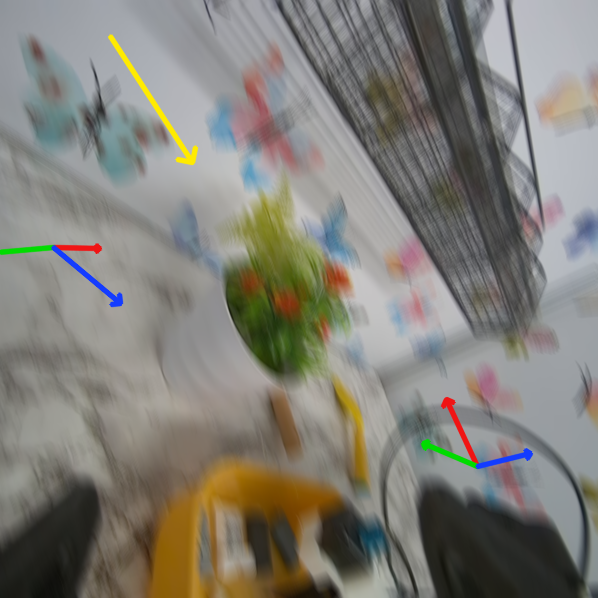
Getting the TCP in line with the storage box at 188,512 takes 46 mm left and 132 mm down.
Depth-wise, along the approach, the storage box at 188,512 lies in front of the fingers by 81 mm.
